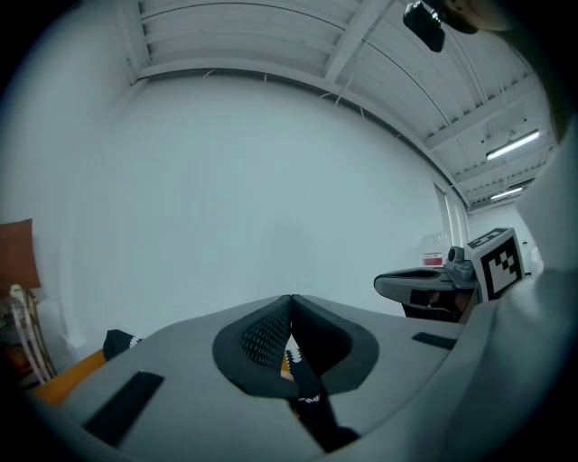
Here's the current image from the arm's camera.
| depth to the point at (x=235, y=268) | 631 millimeters |
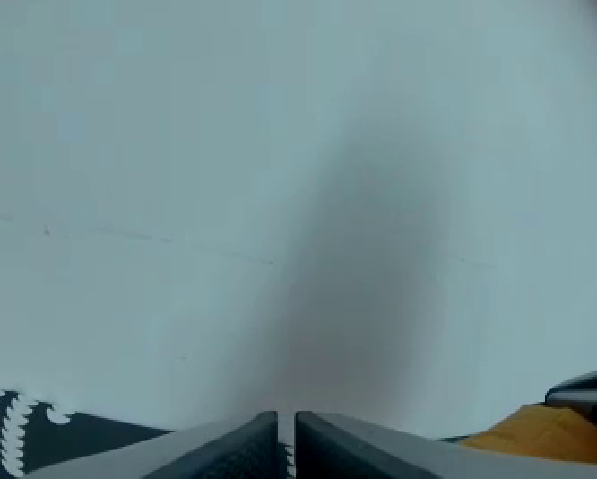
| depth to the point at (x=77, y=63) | 317 millimeters |
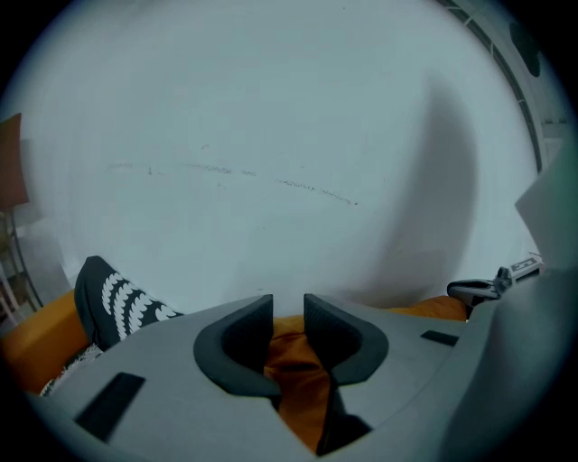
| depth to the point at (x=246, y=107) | 141 millimeters |
